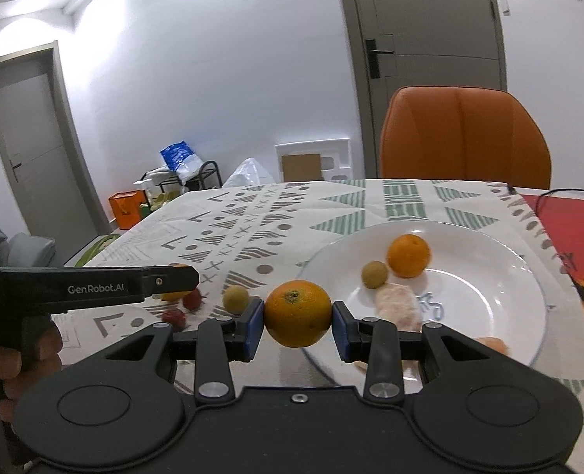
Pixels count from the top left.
the white plate at 497,275 z-depth (centimetres) ... 21.0
measured distance the small yellow-green fruit at 373,274 to the white plate at 497,275 (centimetres) ... 11.7
closest to lens, the small yellow-green fruit at 373,274 or pixel 265,9 ... small yellow-green fruit at 373,274
the larger orange at 297,313 z distance from camera (centimetres) ... 12.6
pixel 543,240 camera range (centimetres) ... 23.5
range to pixel 356,439 (centimetres) ... 4.2
more remote of pixel 264,157 and pixel 491,133 ... pixel 264,157
pixel 183,181 distance from viewpoint (centimetres) ... 182.4
